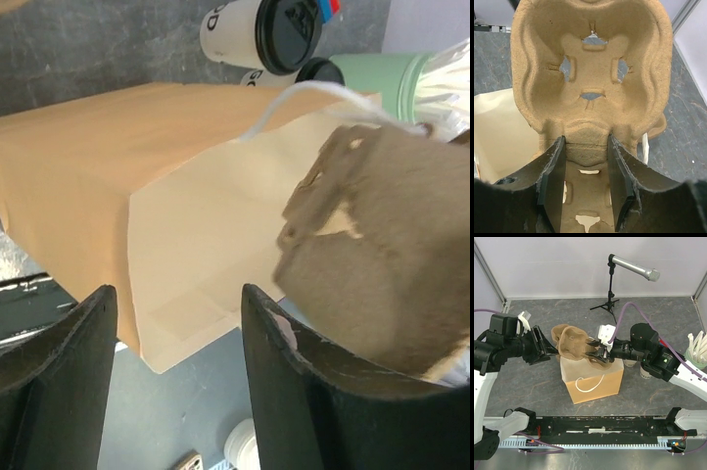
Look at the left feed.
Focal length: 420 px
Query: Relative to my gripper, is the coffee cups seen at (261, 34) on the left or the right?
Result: Right.
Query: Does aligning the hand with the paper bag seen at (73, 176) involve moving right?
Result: Nope.
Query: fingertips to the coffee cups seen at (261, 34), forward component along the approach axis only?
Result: Around 345 millimeters.
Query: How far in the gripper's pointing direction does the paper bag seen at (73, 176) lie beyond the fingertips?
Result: Around 93 millimeters.
